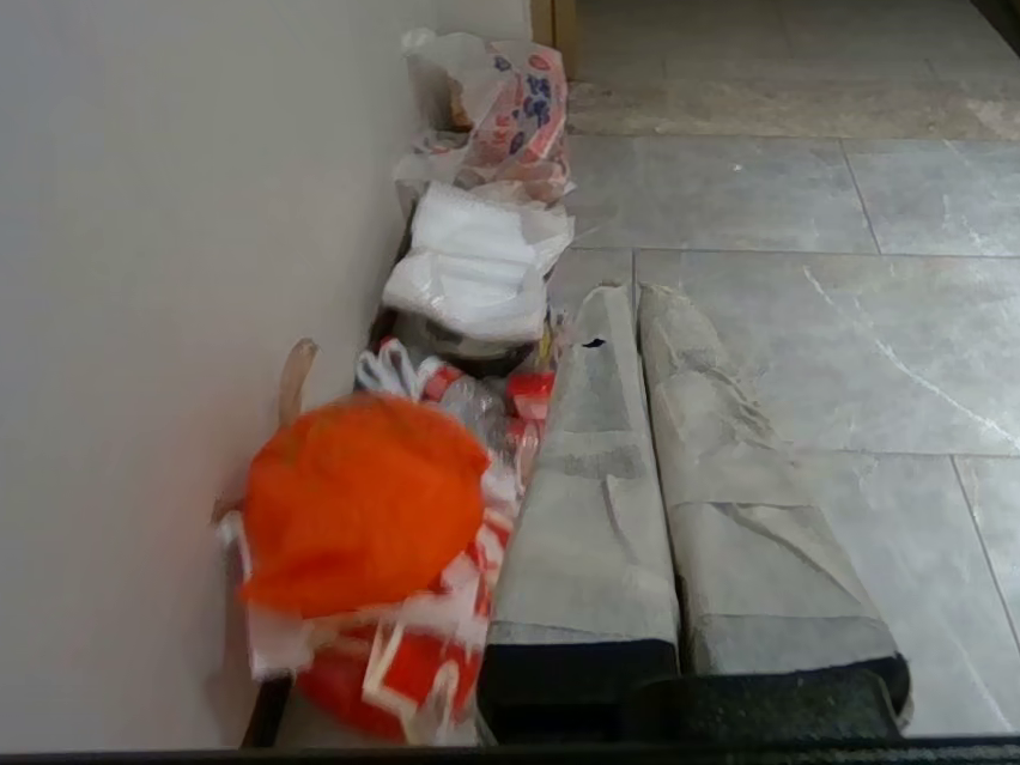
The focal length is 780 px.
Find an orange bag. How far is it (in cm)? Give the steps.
Position in the image: (364, 505)
Edges: (243, 505), (481, 505)
Apparent size = 481 - 243 = 238 px
Actual size ≈ 19.2 cm
Distance = focal length × actual size / apparent size = 780 × 19.2 / 238 = 62.9 cm
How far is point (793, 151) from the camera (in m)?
1.50
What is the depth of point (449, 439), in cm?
70.9
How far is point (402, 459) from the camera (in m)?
0.64
